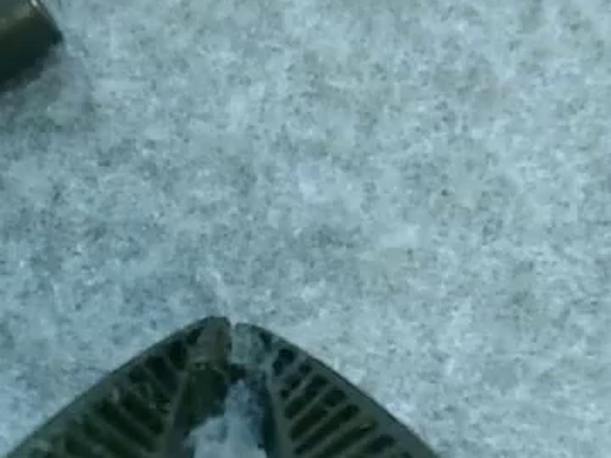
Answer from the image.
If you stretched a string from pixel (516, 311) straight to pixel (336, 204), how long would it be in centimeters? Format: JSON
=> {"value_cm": 3.8}
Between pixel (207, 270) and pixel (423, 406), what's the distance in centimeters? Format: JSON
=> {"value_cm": 4.5}
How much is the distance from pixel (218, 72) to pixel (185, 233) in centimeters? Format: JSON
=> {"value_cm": 3.1}
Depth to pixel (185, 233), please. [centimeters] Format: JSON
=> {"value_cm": 13.9}
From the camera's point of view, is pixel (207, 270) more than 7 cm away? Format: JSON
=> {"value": true}
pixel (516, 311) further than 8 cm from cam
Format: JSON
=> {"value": true}
